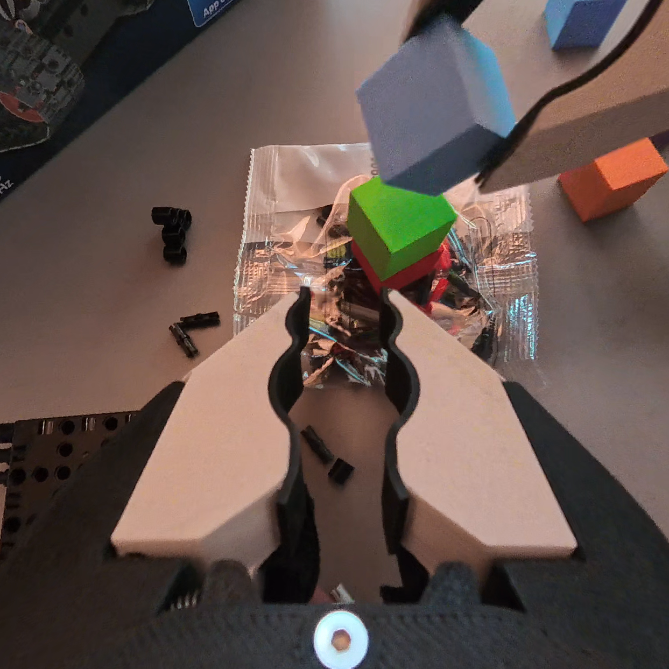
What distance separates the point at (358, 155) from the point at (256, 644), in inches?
The straight-line distance between the point at (358, 155) and the point at (256, 644) is 7.7 inches.
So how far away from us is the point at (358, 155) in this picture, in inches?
The camera is separated from the point at (358, 155) by 8.0 inches.
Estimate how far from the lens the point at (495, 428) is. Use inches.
From the lens, the point at (495, 428) is about 3.2 inches away.
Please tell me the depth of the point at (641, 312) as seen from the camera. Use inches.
The camera sees the point at (641, 312) at a depth of 7.1 inches.
